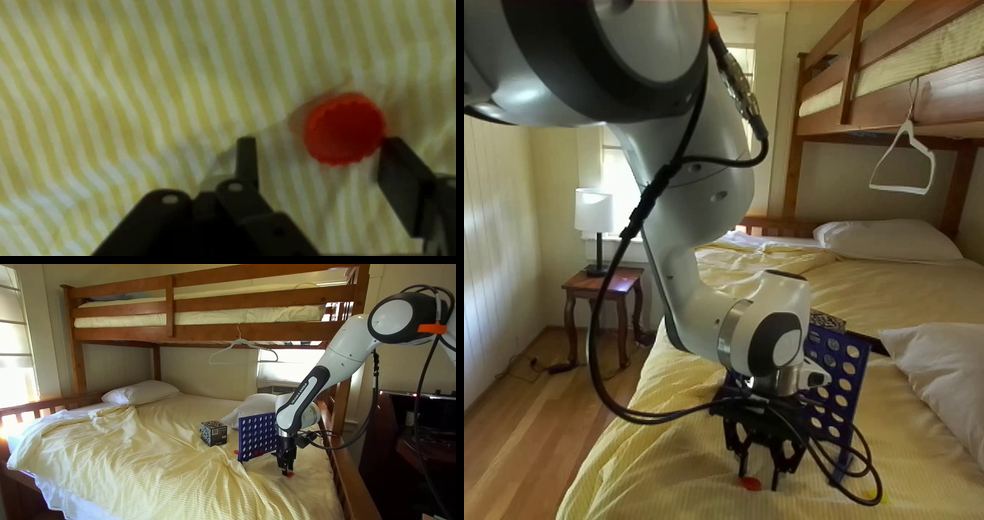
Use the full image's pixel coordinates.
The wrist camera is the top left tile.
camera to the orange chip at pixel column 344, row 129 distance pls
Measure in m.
0.161

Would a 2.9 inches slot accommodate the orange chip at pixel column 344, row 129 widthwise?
Yep

